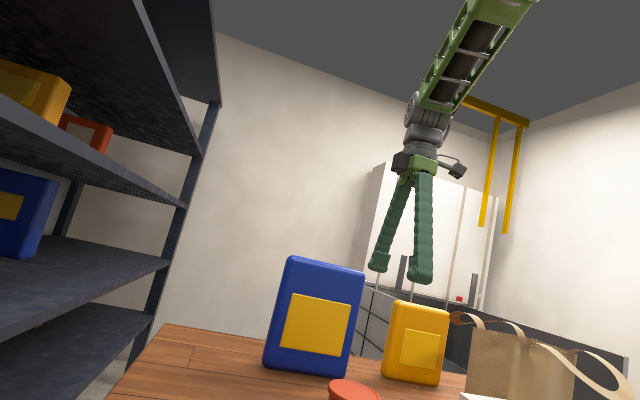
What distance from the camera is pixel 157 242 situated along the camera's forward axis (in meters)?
2.481

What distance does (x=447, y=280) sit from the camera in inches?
107.06

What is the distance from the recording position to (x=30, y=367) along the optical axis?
114.8 cm

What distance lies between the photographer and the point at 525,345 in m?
0.655

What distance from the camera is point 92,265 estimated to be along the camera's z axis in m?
1.352

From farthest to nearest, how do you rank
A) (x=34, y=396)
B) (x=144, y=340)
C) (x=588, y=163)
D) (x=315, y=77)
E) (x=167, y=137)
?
(x=315, y=77) > (x=588, y=163) > (x=144, y=340) > (x=167, y=137) > (x=34, y=396)

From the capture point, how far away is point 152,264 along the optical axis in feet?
5.789

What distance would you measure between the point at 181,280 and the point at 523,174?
305.5cm

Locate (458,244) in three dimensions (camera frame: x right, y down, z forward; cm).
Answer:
(119.6, 38.4, 278.1)

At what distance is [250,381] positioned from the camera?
69.3 centimetres

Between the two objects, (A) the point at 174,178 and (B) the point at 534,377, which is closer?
(B) the point at 534,377

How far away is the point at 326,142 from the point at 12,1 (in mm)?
2237

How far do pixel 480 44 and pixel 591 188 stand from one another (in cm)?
248.6

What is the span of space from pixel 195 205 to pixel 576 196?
2899 millimetres

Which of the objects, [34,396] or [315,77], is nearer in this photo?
[34,396]

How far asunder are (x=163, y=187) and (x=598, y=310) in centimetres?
314.1

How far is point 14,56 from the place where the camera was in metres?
1.228

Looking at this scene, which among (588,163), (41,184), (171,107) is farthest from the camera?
(588,163)

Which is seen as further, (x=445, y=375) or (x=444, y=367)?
(x=444, y=367)

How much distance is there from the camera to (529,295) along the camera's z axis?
2525mm

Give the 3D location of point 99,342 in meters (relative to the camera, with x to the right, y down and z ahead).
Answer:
(-1.018, 0.658, 1.486)

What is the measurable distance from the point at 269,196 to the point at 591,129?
252.9 cm

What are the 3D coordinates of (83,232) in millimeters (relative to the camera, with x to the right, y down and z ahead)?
(-1737, 239, 2364)
